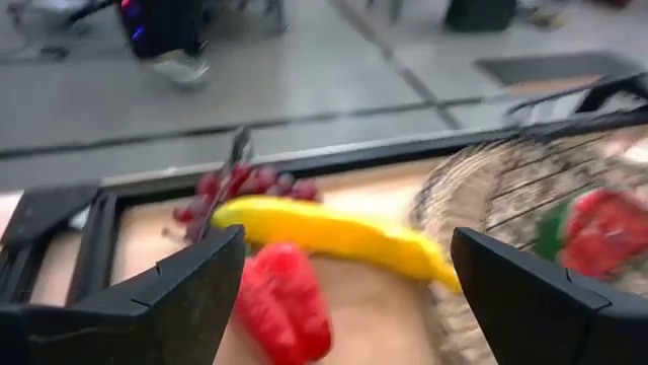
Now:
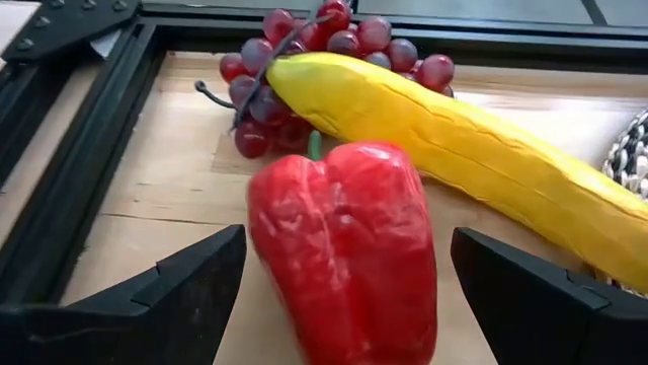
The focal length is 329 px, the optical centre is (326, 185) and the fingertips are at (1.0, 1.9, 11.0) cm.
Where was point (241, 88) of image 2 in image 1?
[194, 225]
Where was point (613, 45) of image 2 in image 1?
[403, 151]
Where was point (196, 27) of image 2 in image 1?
[147, 192]
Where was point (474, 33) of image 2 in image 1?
[324, 160]
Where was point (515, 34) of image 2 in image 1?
[349, 155]
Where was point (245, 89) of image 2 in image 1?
[197, 225]
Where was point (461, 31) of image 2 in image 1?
[317, 160]
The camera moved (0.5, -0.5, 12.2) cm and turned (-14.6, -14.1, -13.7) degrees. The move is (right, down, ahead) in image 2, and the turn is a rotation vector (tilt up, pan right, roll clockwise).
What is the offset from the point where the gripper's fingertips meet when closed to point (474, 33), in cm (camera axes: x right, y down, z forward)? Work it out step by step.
Match in image 1: (324, 160)
Lens distortion: small
Without the rotation = (324, 160) rotated by (14.6, 14.1, 13.7) degrees = (426, 81)
Shift in x = 426 - 474 = -48 px
Pixels from centre = 426 - 326 = 100 px
Depth = (focal length * move right - pixels from centre * move ahead) / shift = (329 * 0.5 - 100 * 12.2) / (-48) = (164.5 - 1220) / (-48) = -1055.5 / (-48) = 22.0 cm
Right of the camera ~ 10.1 cm
Down from the camera ~ -10.2 cm
From the fingertips = (right, down, depth) - fingertips = (10.1, -10.2, 22.0) - (1.0, 1.9, 11.0) = (9.1, -12.1, 11.0) cm
Would closing now pinch that exact spot? no
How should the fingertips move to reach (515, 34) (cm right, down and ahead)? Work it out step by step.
Match in image 1: (349, 155)
Lens distortion: small
Without the rotation = (349, 155) rotated by (14.6, 14.1, 13.7) degrees = (455, 80)
Shift in x = 455 - 515 = -60 px
Pixels from centre = 455 - 326 = 129 px
Depth = (focal length * move right - pixels from centre * move ahead) / shift = (329 * 0.5 - 129 * 12.2) / (-60) = (164.5 - 1573.8) / (-60) = -1409.3 / (-60) = 23.5 cm
Right of the camera ~ 13.7 cm
Down from the camera ~ -10.8 cm
From the fingertips = (right, down, depth) - fingertips = (13.7, -10.8, 23.5) - (1.0, 1.9, 11.0) = (12.7, -12.7, 12.5) cm
Would closing now pinch that exact spot? no
